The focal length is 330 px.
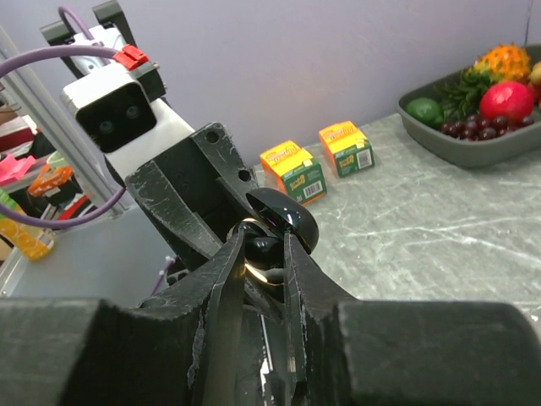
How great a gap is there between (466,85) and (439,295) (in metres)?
0.450

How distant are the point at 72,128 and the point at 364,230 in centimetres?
61.0

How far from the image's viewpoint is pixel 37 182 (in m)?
0.890

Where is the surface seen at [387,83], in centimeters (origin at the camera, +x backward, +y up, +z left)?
(-75.8, 27.0, -25.4)

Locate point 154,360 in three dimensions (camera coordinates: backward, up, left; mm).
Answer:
(-50, -24, 19)

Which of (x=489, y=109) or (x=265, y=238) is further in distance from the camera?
(x=489, y=109)

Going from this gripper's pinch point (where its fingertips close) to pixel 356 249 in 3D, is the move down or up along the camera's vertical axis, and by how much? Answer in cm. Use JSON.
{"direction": "down", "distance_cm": 5.4}

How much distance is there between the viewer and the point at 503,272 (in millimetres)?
399

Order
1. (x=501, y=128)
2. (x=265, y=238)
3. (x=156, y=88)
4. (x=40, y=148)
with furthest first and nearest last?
(x=40, y=148)
(x=501, y=128)
(x=156, y=88)
(x=265, y=238)

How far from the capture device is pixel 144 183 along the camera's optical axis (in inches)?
7.83

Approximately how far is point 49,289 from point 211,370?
0.724 metres

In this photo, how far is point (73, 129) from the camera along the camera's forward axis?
0.678m

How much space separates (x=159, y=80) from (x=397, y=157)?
1.712ft

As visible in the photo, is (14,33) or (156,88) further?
(14,33)

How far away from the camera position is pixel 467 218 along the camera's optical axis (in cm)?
47.7

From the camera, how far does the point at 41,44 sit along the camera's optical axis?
601mm

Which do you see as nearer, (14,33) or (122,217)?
(14,33)

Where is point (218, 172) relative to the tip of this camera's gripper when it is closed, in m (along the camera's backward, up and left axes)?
(-0.060, 0.036, 0.031)

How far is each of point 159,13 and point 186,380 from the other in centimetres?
68.8

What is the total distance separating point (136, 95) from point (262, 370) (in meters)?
0.340

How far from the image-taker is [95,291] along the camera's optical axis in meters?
0.597

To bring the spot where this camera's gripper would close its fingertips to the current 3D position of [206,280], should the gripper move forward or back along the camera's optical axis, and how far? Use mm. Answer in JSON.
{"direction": "back", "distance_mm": 58}

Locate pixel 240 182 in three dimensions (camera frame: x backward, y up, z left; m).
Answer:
(-0.208, 0.012, 0.023)

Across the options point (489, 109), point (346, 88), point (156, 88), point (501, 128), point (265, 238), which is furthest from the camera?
point (346, 88)

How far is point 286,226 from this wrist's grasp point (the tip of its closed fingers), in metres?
0.015

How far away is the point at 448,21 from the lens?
704mm

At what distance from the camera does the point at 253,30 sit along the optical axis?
646 millimetres
